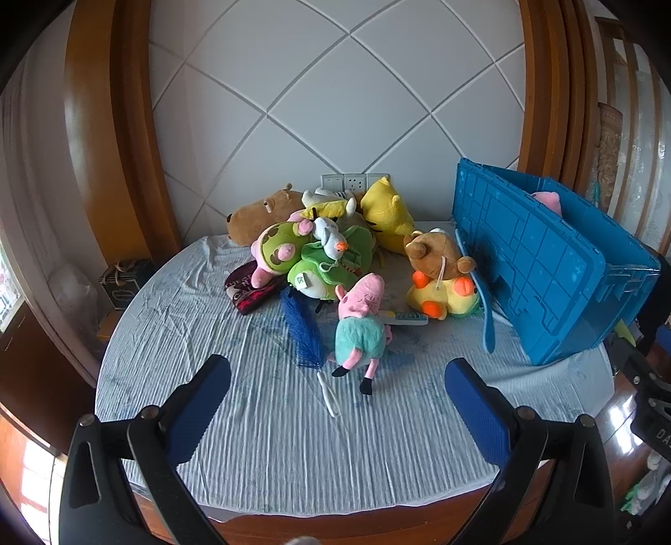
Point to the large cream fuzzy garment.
No large cream fuzzy garment in view, so I can't say.
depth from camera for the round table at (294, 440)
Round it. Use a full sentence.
The round table at (294, 440) lies at roughly 36 centimetres from the camera.
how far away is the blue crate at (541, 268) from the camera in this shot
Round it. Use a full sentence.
Seen from the camera, the blue crate at (541, 268) lies at a depth of 36 centimetres.
